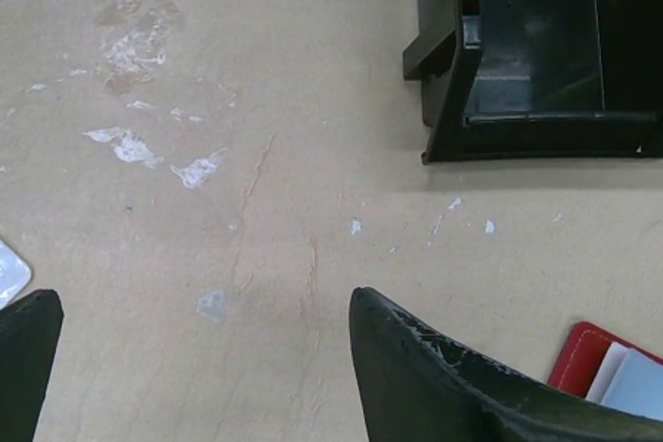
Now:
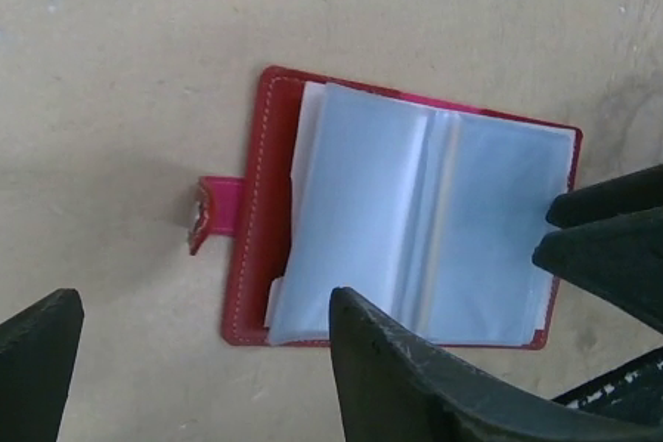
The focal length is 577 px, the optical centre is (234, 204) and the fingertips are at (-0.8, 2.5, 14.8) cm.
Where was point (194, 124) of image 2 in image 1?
[494, 339]
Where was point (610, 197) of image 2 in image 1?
out of view
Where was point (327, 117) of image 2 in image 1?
[624, 370]
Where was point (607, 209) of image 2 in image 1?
out of view
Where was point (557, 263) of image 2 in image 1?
out of view
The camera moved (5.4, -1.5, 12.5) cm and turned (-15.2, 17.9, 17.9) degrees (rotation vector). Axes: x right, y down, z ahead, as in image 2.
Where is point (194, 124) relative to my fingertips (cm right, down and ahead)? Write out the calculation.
Match in image 1: (494, 339)
Lens distortion: small
Without the rotation = (494, 339) rotated by (15.2, -17.9, -17.9) degrees = (301, 129)
Shift in x = 301 - 194 = 107 px
Pixels from centre = 301 - 234 = 67 px
Depth = (focal length * move right - pixels from centre * move ahead) / shift = (577 * 5.4 - 67 * 12.5) / 107 = (3115.8 - 837.5) / 107 = 2278.3 / 107 = 21.3 cm
Right of the camera = (x - centre x) * depth / focal length = (194 - 234) * 21.3 / 577 = -1.5 cm
Down from the camera = (y - centre y) * depth / focal length = (124 - 204) * 21.3 / 577 = -3.0 cm
Offset = (right, down, depth) - fingertips = (-1.5, -3.0, 21.3) - (-0.8, 2.5, 14.8) = (-0.7, -5.5, 6.5) cm
Between the fingers? no
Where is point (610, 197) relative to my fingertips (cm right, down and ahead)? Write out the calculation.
Match in image 1: out of view, so can't triangulate
Estimated depth ~ 22.4 cm
Right of the camera ~ 14.8 cm
Down from the camera ~ -0.3 cm
Offset = (right, down, depth) - fingertips = (14.8, -0.3, 22.4) - (-0.8, 2.5, 14.8) = (15.6, -2.8, 7.6) cm
Between the fingers? no
